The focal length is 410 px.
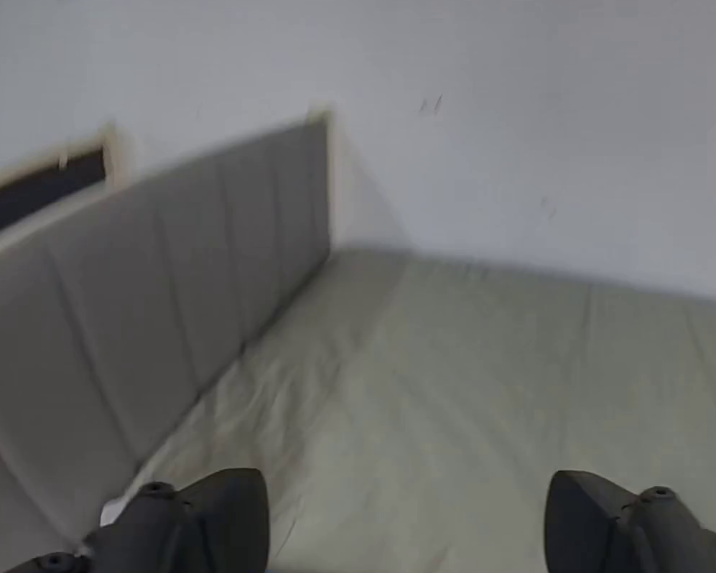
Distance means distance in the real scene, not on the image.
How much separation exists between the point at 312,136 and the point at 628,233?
855mm

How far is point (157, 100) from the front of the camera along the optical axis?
1.199m

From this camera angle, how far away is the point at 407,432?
572 mm

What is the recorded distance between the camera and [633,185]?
0.864 meters

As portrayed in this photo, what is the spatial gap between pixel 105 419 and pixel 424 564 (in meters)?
0.426

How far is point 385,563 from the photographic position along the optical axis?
1.303 feet

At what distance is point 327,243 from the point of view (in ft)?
3.671

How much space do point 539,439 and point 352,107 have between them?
2.976ft

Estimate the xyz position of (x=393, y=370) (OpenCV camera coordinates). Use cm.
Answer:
(6.1, 14.5, 69.6)

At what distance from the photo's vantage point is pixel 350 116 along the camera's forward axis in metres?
1.040

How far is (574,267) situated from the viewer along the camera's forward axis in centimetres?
101.7

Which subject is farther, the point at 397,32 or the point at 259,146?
the point at 397,32

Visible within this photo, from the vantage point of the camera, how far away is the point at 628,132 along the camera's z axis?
81.0 cm

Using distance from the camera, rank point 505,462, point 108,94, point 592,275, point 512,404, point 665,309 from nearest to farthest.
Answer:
1. point 505,462
2. point 512,404
3. point 665,309
4. point 592,275
5. point 108,94

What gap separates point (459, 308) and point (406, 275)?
18.9cm

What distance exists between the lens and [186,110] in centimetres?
118.5

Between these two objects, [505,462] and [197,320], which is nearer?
[505,462]

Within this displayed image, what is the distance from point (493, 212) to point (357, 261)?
0.387 m

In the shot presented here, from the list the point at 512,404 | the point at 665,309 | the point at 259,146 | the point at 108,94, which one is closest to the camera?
the point at 512,404

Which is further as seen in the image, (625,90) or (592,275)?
(592,275)

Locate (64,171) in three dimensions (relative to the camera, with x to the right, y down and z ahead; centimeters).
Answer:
(-106.1, -40.7, 120.2)

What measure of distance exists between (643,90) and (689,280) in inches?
21.66

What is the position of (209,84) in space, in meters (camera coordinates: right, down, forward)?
(-0.470, -0.617, 1.118)
